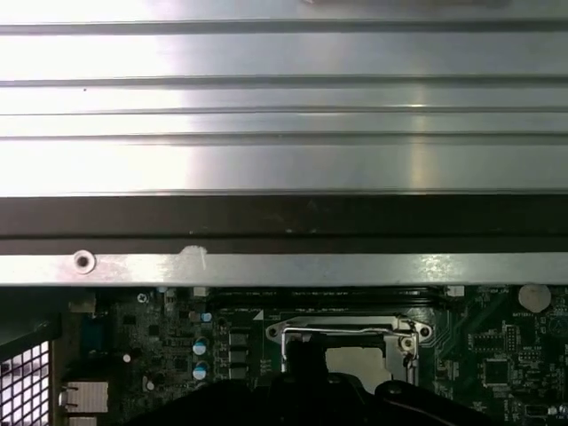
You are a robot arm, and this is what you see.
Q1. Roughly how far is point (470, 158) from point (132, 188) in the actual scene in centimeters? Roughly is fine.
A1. 24 cm.

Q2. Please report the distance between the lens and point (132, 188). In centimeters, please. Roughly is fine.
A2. 25 cm.

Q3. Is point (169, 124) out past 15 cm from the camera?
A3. Yes.

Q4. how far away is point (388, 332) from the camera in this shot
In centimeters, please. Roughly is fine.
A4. 21 cm.

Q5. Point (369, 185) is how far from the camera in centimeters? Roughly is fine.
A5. 25 cm.

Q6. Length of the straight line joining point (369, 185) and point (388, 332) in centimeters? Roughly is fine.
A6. 10 cm.

